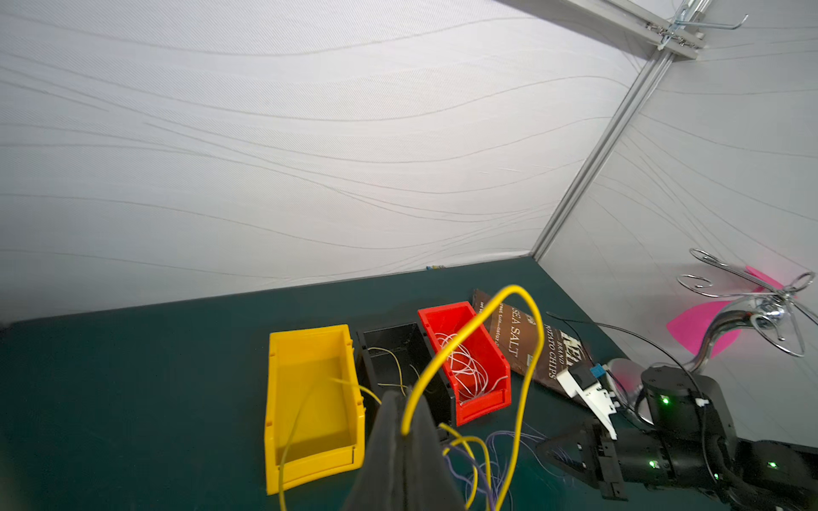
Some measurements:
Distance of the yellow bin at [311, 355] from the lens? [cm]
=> 48.4 cm from the camera.
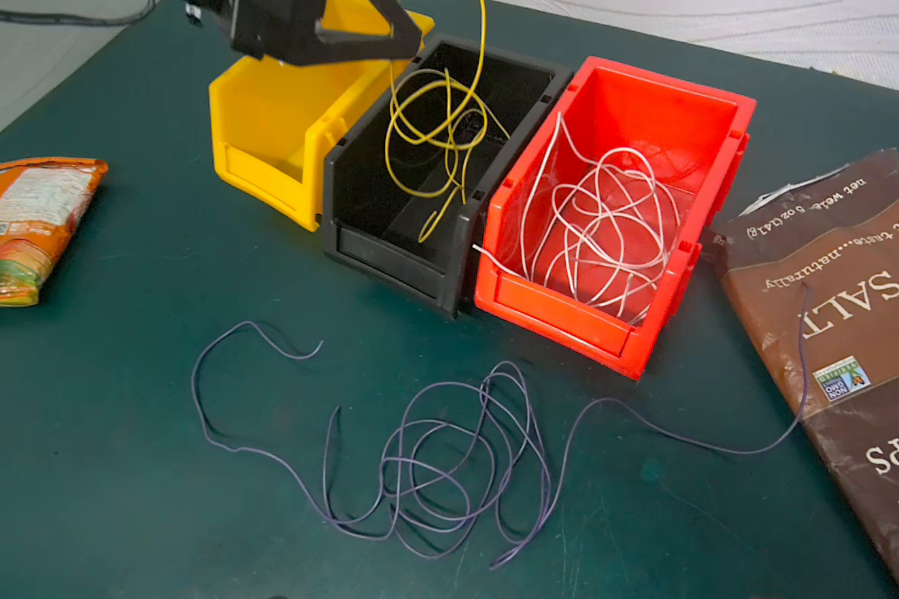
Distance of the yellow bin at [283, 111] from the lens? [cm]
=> 39.7 cm from the camera.
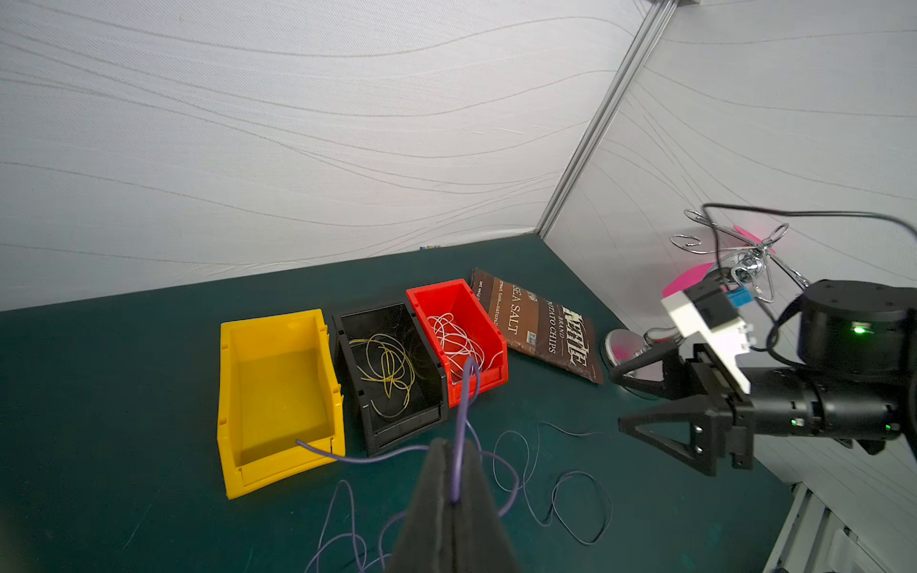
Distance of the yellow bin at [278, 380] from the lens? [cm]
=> 44.8 cm from the camera.
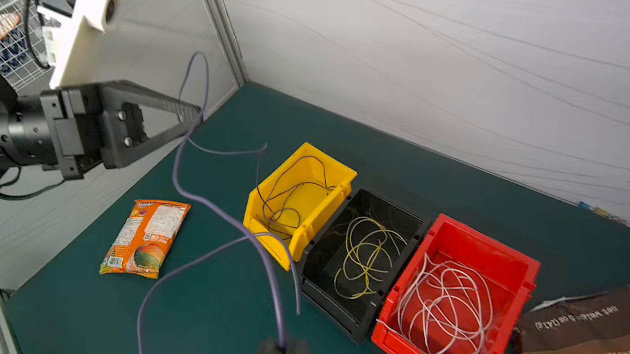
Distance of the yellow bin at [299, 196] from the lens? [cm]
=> 60.4 cm from the camera.
